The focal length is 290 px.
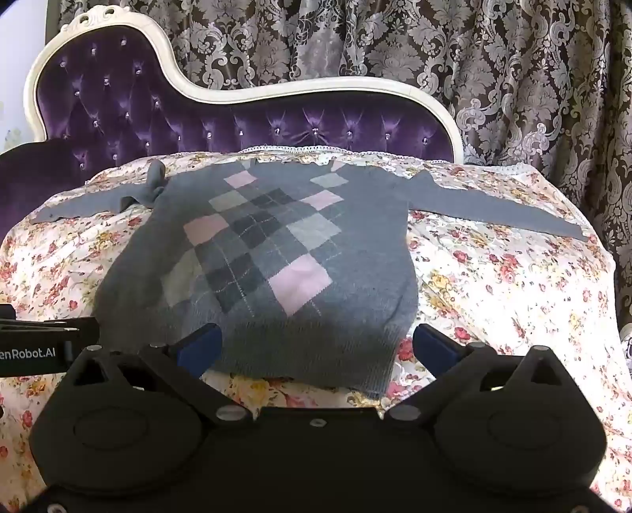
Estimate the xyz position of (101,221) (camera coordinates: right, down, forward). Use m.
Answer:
(-0.356, -0.060, 0.386)

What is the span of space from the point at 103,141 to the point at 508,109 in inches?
44.21

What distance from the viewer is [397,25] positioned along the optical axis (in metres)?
0.536

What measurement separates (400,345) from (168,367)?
186mm

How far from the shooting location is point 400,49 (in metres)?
0.580

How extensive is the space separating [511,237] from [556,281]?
102mm

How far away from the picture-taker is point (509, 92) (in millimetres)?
582

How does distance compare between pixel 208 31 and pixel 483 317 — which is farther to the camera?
pixel 208 31

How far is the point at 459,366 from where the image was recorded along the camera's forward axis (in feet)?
0.240

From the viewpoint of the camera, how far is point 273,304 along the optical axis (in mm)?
258

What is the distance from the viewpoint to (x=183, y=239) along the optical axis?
0.339m

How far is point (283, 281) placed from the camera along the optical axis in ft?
0.923

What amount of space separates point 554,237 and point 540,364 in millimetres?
484

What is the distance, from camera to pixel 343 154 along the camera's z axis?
625 millimetres

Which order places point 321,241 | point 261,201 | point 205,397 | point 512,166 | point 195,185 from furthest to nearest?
point 512,166, point 195,185, point 261,201, point 321,241, point 205,397

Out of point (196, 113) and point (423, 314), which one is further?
point (196, 113)

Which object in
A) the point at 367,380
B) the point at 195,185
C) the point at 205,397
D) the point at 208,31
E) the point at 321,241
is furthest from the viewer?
the point at 208,31

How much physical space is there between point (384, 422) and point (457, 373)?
0.029 meters

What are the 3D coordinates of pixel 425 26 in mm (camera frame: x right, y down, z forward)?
(260, -566, 520)

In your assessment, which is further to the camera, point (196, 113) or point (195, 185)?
point (196, 113)

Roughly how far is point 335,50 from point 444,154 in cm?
38.8

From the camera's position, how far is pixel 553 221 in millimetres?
437

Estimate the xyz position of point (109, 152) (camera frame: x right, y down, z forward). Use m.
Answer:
(-0.590, -0.298, 0.640)
